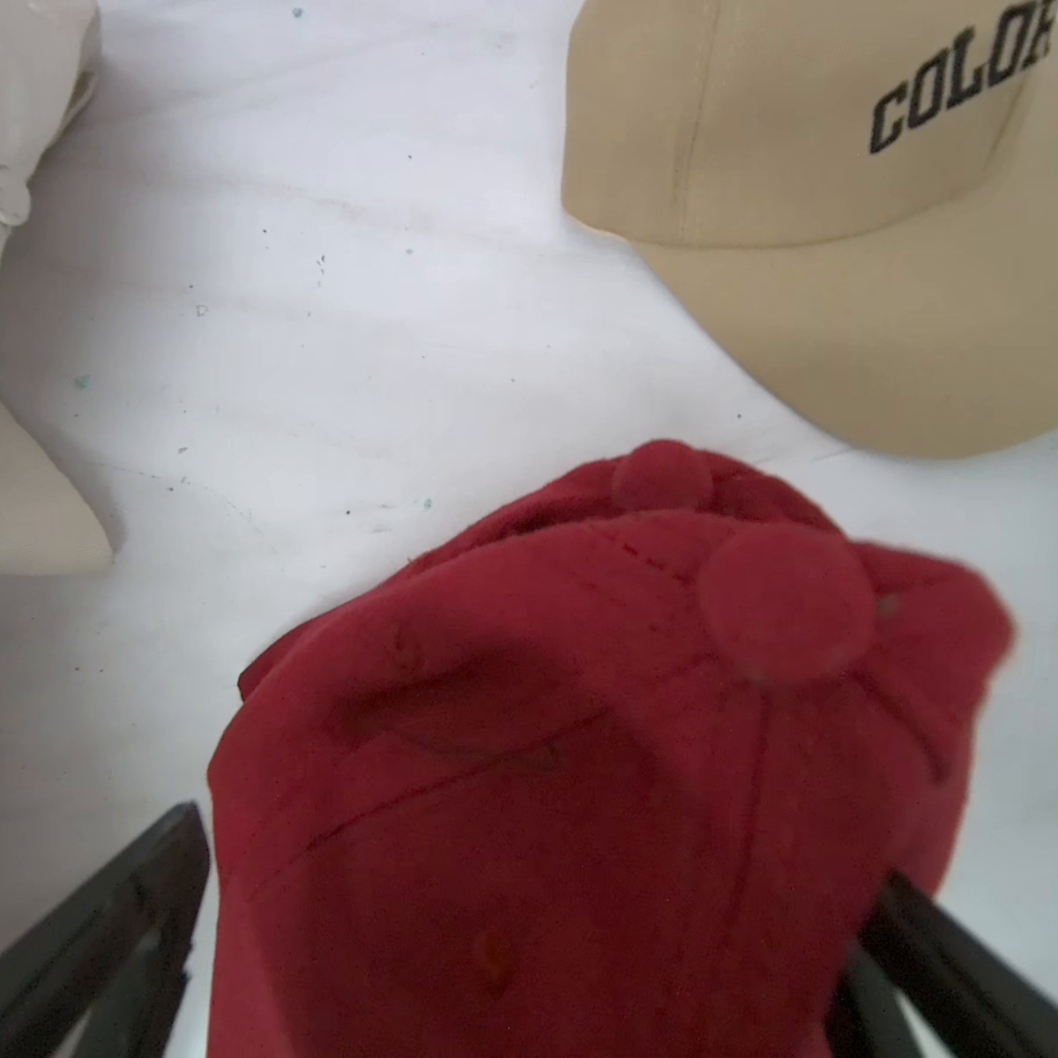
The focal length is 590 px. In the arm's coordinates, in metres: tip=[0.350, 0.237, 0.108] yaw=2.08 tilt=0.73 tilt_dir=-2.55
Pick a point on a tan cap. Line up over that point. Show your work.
Tan cap: pixel (892, 185)
Going straight down, the gripper lands at: (518, 764)
Error right in the picture ≈ 0.116 m
Error up in the picture ≈ 0.158 m
Picture right, in the arm's axes = (cos(yaw), sin(yaw)) = (cos(2.08), sin(2.08)) = (-0.487, 0.873)
Picture up, in the arm's axes = (-sin(yaw), cos(yaw)) = (-0.873, -0.487)
Move = error right · picture right + error up · picture up = 0.116 · (-0.487, 0.873) + 0.158 · (-0.873, -0.487) = (-0.194, 0.024) m
Goal = tip + move = (0.350, 0.237) + (-0.194, 0.024) = (0.156, 0.261) m
Length of the move = √((-0.194)² + 0.024²) = 0.195 m
Lined up before the move (within 0.02 m)? 0.195 ≥ 0.02, so no
